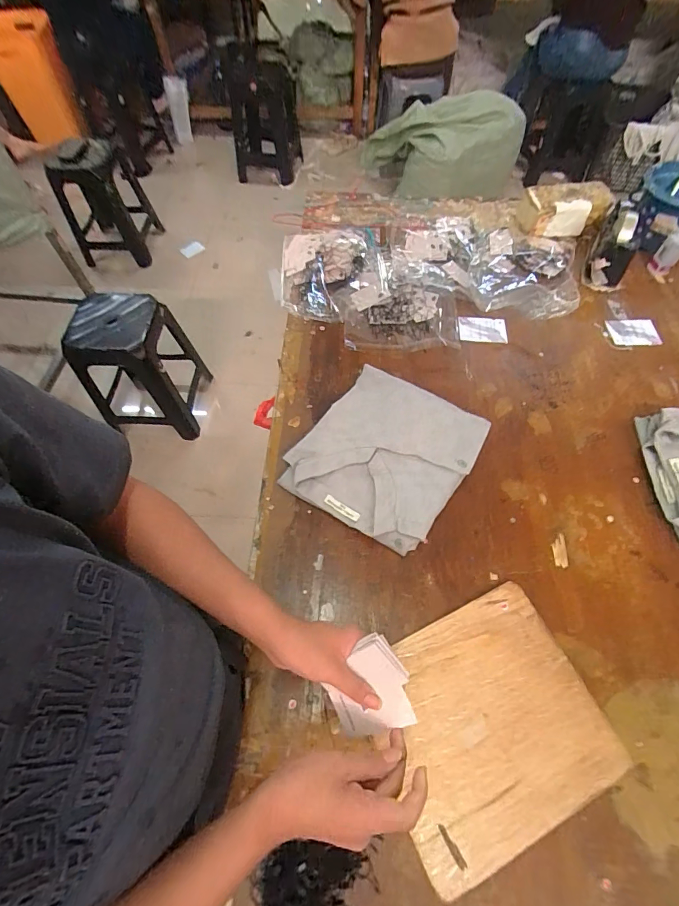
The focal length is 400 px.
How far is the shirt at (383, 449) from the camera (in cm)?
68.8
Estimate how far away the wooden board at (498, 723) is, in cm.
52.1
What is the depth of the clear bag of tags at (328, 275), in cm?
92.9
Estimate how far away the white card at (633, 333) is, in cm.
85.9
